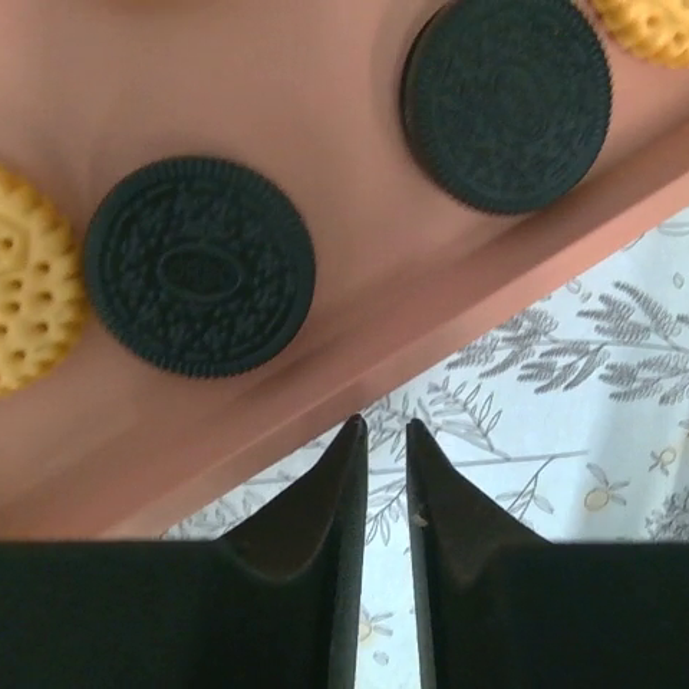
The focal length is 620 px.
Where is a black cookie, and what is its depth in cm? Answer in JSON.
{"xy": [198, 269], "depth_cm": 14.0}
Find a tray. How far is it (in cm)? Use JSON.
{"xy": [71, 86], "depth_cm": 13.5}
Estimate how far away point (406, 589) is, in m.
0.197
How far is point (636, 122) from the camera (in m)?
0.157
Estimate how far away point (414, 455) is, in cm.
12.0
